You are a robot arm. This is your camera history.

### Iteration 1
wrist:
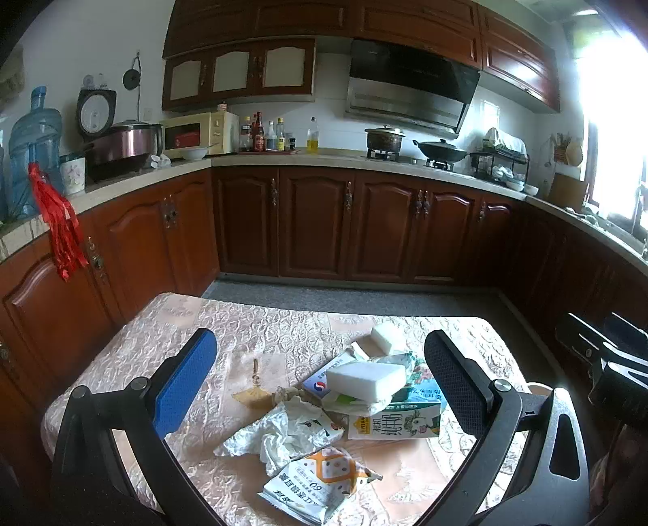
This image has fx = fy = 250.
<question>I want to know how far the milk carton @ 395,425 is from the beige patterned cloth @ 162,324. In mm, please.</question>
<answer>It comes to 463 mm.</answer>
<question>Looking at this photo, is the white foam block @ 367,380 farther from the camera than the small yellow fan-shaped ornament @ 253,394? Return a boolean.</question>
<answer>False</answer>
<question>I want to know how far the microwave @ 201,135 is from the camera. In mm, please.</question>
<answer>Maybe 1272 mm.</answer>

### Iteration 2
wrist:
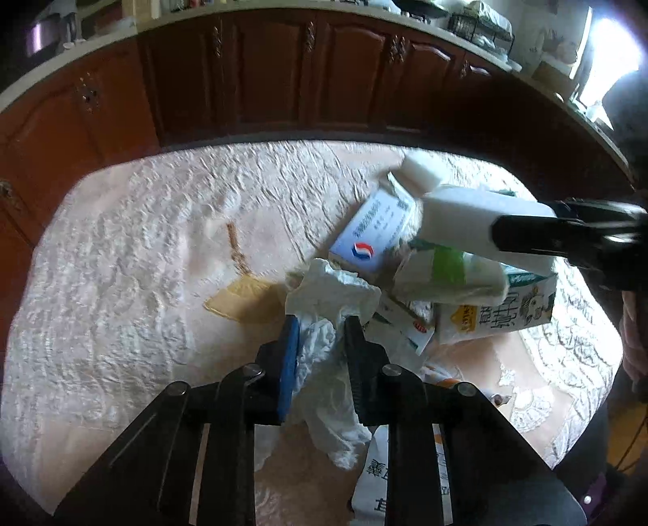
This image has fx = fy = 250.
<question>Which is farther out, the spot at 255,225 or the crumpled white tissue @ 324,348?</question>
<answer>The spot at 255,225 is farther.</answer>

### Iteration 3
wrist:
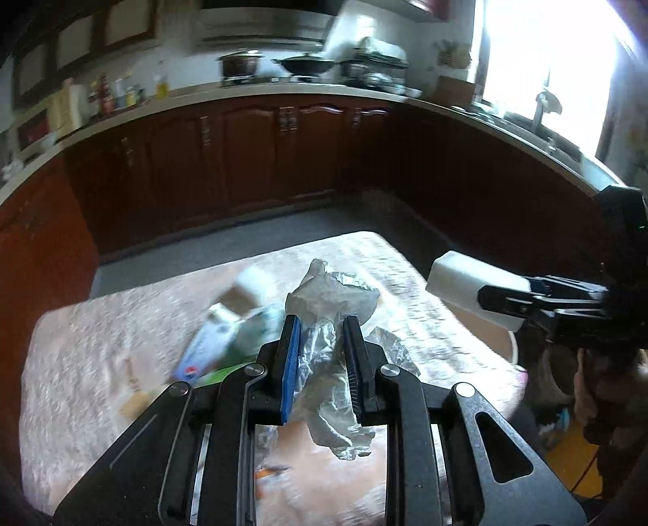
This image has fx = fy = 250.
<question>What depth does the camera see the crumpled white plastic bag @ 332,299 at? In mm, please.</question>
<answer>Maybe 119 mm.</answer>
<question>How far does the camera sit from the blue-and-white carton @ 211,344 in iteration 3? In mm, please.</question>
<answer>About 300 mm from the camera.</answer>
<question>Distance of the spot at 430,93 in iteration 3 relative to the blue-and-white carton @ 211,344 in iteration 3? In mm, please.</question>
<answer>I'd say 2302 mm.</answer>

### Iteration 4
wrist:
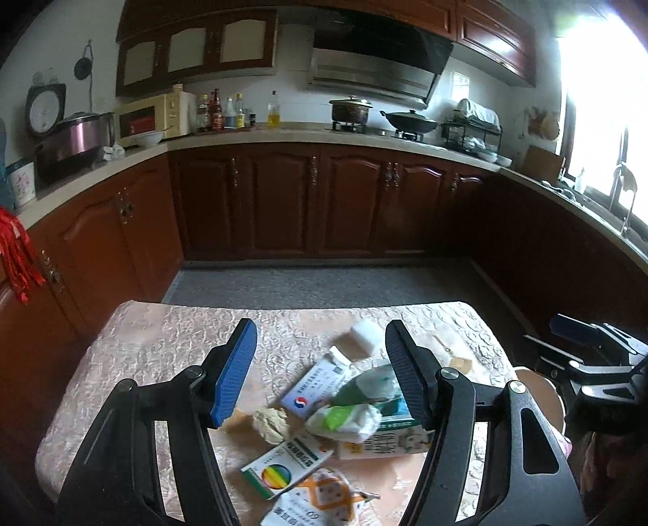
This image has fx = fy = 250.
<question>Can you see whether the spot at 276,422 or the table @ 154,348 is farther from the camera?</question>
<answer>Probably the table @ 154,348.</answer>
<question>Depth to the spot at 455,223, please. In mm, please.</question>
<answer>It's about 1475 mm away.</answer>
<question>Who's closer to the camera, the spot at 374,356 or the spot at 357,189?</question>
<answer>The spot at 374,356 is in front.</answer>
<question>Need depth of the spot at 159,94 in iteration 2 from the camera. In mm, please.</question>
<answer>769 mm from the camera.</answer>
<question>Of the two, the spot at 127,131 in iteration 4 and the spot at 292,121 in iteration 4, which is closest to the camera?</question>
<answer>the spot at 127,131 in iteration 4</answer>
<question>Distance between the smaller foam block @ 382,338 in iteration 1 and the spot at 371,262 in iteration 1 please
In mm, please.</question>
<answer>1075 mm or so.</answer>
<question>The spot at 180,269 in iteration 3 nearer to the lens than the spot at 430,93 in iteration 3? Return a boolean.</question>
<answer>True</answer>
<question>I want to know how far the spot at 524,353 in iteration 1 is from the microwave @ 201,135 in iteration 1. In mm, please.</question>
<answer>About 2342 mm.</answer>
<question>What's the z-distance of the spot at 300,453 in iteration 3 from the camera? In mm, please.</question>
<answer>That's 221 mm.</answer>
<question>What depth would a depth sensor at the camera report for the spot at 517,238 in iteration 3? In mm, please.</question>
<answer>About 976 mm.</answer>
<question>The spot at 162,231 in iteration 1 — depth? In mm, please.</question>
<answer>It's about 862 mm away.</answer>
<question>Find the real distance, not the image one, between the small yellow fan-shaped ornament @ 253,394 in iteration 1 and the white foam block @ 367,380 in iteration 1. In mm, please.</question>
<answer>Around 188 mm.</answer>
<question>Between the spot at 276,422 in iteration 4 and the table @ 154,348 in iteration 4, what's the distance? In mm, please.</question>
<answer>The distance is about 264 mm.</answer>
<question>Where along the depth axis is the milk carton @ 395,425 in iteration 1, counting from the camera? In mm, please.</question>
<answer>Somewhere near 252 mm.</answer>
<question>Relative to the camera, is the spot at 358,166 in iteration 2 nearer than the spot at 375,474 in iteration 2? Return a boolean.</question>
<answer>False</answer>
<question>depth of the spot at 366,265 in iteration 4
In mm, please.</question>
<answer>That's 1602 mm.</answer>
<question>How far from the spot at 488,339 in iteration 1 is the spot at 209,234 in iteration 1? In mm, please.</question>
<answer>About 1373 mm, straight-line.</answer>
